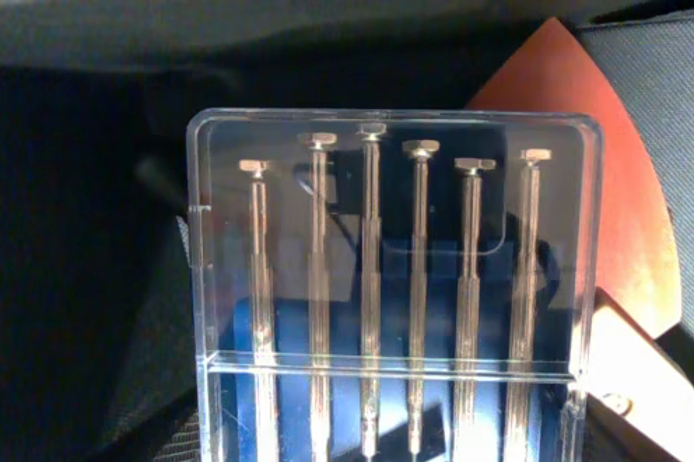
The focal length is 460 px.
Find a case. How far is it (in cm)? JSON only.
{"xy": [395, 224], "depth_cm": 8.6}
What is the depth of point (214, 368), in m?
0.088
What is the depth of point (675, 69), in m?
0.113
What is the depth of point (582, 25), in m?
0.109
